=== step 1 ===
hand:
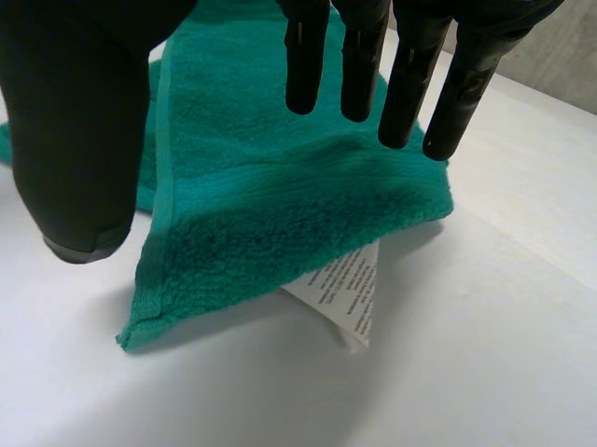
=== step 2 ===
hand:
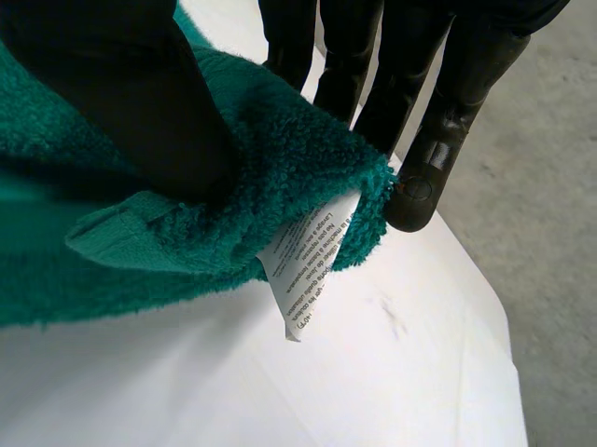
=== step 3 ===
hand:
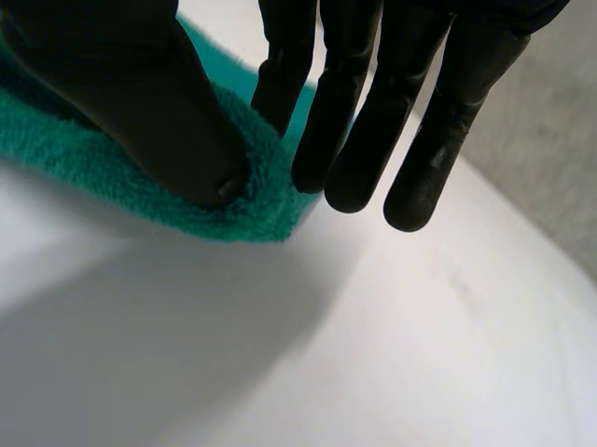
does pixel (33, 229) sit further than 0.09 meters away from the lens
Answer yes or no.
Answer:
Yes
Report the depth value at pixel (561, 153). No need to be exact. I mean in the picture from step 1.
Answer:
Around 0.37 meters
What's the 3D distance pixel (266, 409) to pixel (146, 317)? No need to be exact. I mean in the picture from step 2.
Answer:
Around 0.08 meters
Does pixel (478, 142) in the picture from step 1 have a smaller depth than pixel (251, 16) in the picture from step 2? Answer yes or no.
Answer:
Yes
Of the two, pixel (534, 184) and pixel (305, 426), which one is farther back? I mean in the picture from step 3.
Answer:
Pixel (534, 184)
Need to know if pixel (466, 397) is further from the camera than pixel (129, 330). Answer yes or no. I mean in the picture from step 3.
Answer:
Yes
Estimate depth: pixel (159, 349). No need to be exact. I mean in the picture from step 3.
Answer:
Around 0.12 meters
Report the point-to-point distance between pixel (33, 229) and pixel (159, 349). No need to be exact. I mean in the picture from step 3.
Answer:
Around 0.06 meters
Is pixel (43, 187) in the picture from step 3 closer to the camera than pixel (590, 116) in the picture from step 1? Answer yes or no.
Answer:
Yes
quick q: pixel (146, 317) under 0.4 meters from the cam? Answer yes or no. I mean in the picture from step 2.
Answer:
Yes
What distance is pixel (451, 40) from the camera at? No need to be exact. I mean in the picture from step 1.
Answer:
Around 0.72 meters
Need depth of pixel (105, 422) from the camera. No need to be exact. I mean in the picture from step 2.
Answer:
Around 0.14 meters
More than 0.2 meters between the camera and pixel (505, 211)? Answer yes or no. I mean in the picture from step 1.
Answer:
Yes
